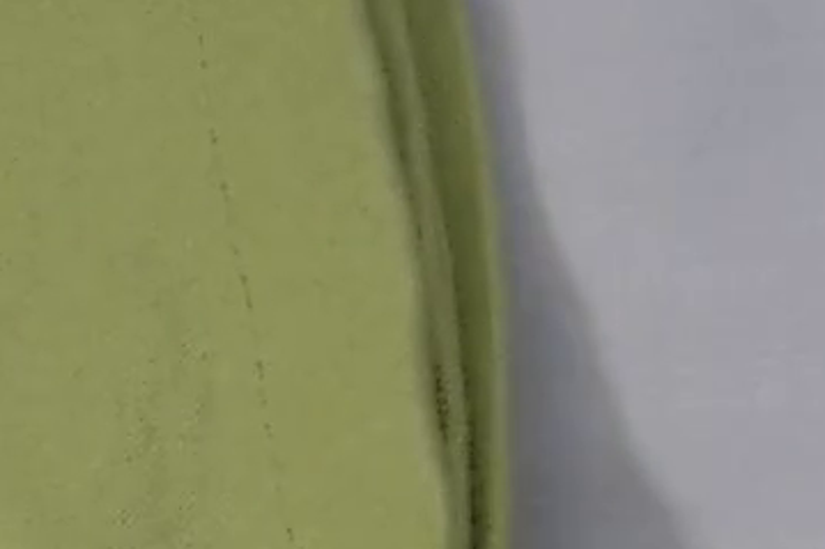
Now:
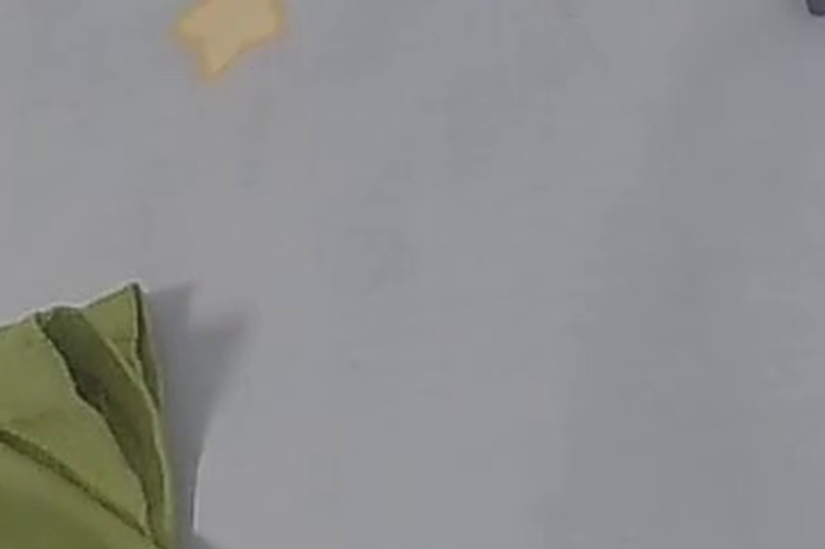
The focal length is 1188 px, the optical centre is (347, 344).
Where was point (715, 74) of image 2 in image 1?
out of view
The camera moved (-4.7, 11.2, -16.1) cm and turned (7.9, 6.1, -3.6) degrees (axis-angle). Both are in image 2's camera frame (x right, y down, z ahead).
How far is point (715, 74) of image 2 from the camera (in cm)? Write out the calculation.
Match in image 1: out of view, so can't triangulate
Depth ≈ 22.3 cm
